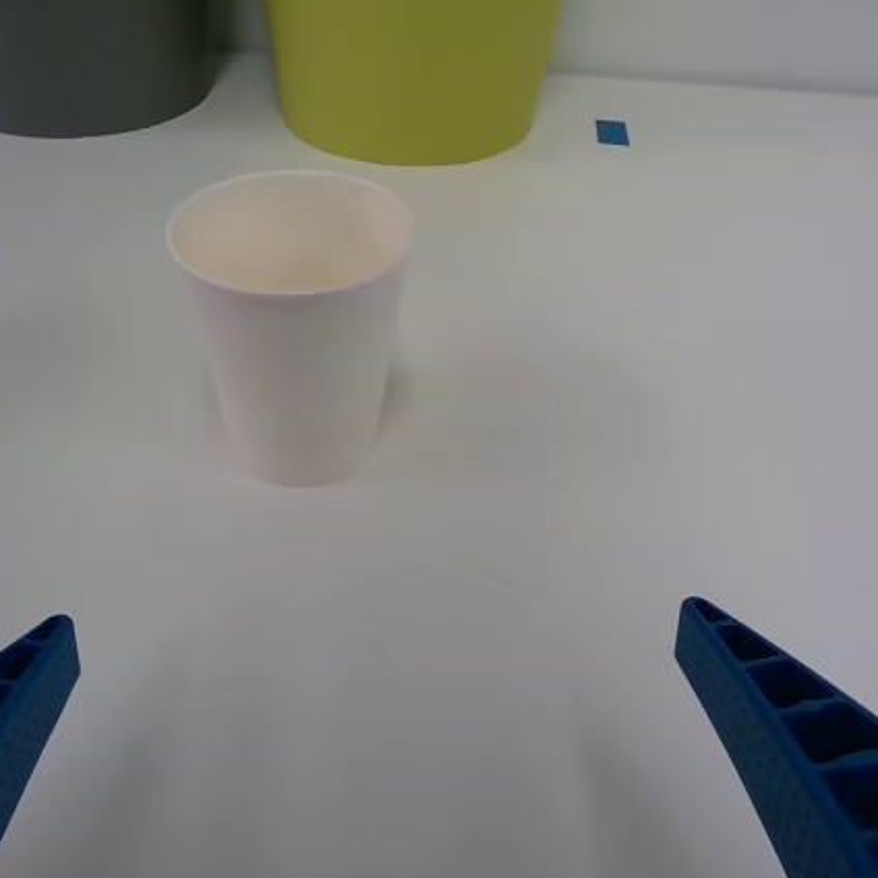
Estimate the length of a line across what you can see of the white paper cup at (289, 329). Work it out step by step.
Physical size ≈ 10.1 cm
Endpoints: (289, 170), (289, 485)
Size in the image = 485 − 170 = 315 px
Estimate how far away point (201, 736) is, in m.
0.201
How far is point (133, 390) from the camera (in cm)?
30.2
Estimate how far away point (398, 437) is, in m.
0.287
